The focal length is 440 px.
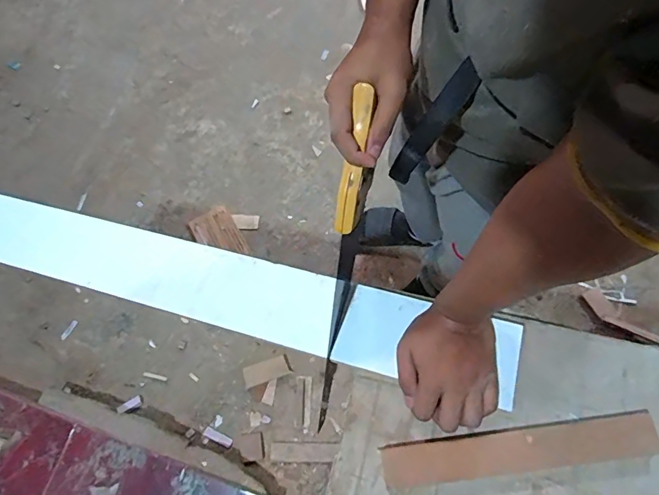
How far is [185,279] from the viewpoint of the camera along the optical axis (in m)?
0.565

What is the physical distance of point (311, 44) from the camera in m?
1.621

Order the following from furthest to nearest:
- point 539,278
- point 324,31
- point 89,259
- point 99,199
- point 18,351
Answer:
point 324,31, point 99,199, point 18,351, point 89,259, point 539,278

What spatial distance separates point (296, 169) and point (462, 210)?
89.0 centimetres

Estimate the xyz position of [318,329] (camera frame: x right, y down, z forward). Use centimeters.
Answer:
(-1.4, 9.7, 52.2)

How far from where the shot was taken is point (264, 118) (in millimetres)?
1514

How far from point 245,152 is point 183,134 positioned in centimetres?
24.3

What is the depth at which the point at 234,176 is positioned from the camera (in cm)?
143.1

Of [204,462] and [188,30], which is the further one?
[188,30]

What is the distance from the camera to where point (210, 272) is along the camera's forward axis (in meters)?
0.564

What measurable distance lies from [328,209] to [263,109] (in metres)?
0.461

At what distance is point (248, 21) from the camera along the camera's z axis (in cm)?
168.7

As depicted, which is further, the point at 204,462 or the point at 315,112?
the point at 315,112

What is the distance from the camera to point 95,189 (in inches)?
57.12

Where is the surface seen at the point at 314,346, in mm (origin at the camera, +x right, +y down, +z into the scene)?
(-18, 116, 513)

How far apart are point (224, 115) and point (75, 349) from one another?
891 mm

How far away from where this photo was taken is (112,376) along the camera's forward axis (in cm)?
121.7

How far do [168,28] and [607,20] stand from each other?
1814 millimetres

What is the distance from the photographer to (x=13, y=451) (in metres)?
1.058

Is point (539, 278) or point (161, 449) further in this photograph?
point (161, 449)

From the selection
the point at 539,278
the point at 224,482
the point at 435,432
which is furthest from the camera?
the point at 224,482

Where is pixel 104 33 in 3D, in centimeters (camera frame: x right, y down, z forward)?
(-88.8, -84.4, 170.1)

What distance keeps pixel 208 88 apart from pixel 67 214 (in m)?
1.080
